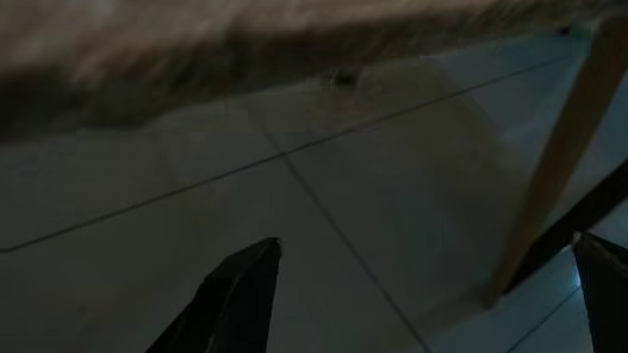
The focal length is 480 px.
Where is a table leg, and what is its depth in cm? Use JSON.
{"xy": [584, 115], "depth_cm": 55.3}
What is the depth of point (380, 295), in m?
0.902
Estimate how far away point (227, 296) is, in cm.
8.3
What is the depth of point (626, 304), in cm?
8.6
